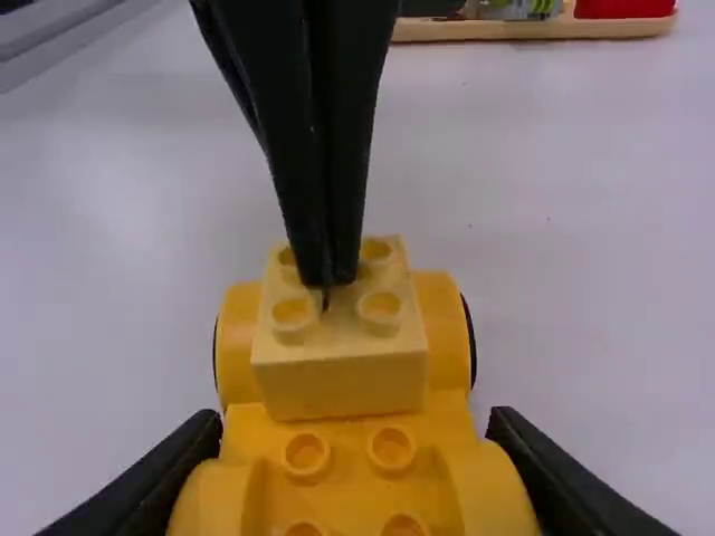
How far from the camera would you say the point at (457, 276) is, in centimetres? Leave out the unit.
14.8

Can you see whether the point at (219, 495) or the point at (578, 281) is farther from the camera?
point at (578, 281)

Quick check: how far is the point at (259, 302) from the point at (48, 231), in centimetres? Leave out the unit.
13.4

